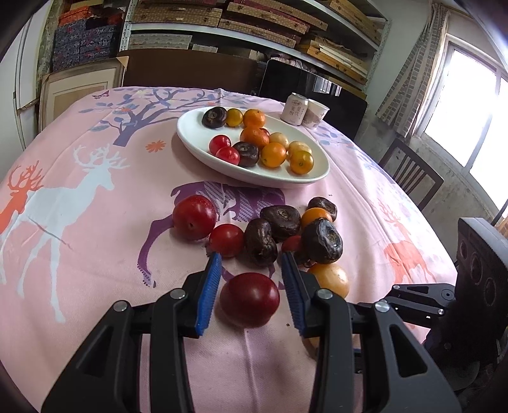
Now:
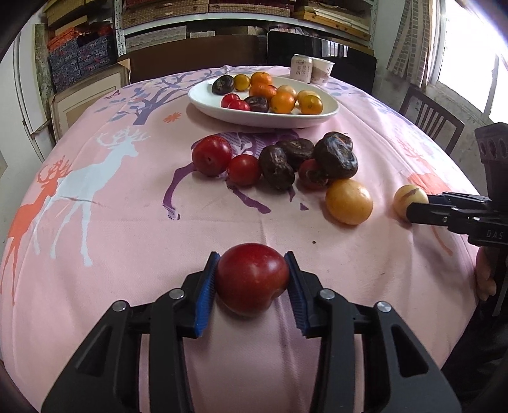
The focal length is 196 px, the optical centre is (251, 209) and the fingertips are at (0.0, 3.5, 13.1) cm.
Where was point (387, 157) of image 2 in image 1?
[367, 225]
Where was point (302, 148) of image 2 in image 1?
[288, 219]
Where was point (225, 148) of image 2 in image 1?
[209, 213]
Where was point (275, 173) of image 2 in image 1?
[260, 254]
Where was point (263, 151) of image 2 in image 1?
[250, 224]
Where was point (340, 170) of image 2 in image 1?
[325, 259]
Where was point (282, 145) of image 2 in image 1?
[268, 215]
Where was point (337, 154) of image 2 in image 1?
[326, 244]
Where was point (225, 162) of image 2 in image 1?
[207, 229]
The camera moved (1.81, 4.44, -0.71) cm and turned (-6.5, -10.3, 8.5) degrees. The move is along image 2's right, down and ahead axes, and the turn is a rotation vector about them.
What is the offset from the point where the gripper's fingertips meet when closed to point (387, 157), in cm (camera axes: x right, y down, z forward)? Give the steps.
Match in image 1: (367, 225)
Lens distortion: too large to triangulate
Estimated depth ≈ 23.4 cm
Right of the camera ≈ 20.4 cm
Down from the camera ≈ -7.8 cm
From the fingertips = (right, down, depth) - fingertips = (20.4, -7.8, 23.4) - (0.0, 3.5, 13.1) = (20.4, -11.3, 10.3) cm
Between the fingers? no
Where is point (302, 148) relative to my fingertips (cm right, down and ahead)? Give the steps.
Match in image 1: (288, 219)
Lens distortion: too large to triangulate
Estimated depth ≈ 19.3 cm
Right of the camera ≈ 5.3 cm
Down from the camera ≈ -6.4 cm
From the fingertips = (right, down, depth) - fingertips = (5.3, -6.4, 19.3) - (0.0, 3.5, 13.1) = (5.3, -9.9, 6.2) cm
Between the fingers? no
